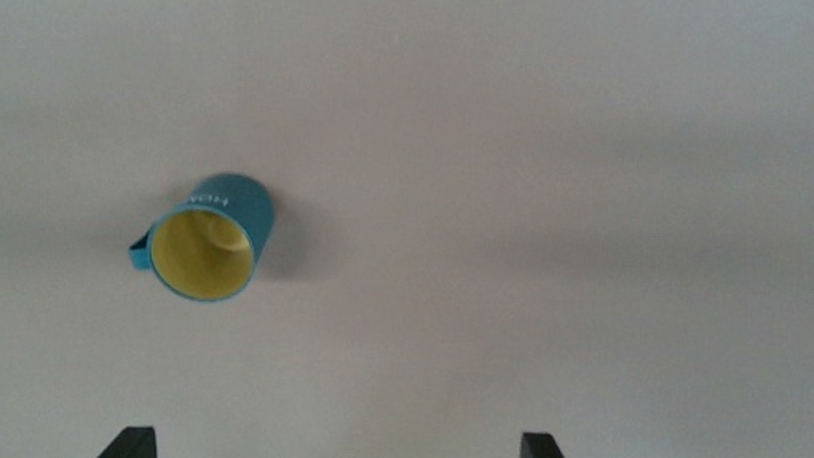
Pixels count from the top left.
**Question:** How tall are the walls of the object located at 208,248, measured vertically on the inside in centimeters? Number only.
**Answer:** 9.1

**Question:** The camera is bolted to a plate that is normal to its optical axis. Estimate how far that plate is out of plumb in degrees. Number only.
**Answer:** 68

